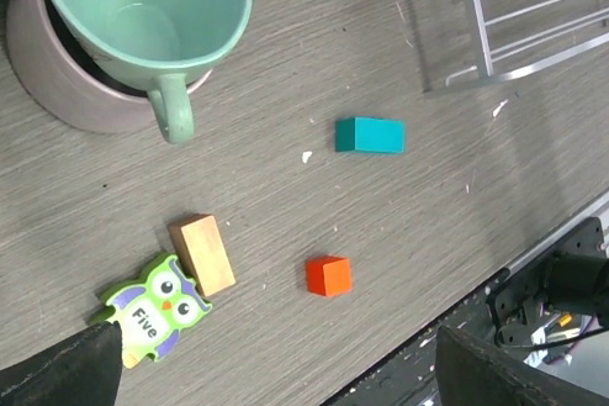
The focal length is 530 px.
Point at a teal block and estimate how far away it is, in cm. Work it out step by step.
Pixel: (367, 135)
Endpoints: (335, 133), (403, 136)
Span in pixels = sqrt((403 - 335)^2 + (136 - 133)^2) = 68 px
Actual span: about 5.5 cm
Depth = focal length * actual span / span in pixels = 530 * 5.5 / 68 = 42.9 cm
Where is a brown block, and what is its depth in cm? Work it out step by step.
Pixel: (192, 232)
Endpoints: (189, 217), (214, 293)
Span in pixels = sqrt((214 - 189)^2 + (293 - 217)^2) = 80 px
Actual span: about 5.3 cm
Depth = focal length * actual span / span in pixels = 530 * 5.3 / 80 = 35.1 cm
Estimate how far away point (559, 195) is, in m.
0.586
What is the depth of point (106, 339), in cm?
13.5
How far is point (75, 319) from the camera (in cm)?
33.6
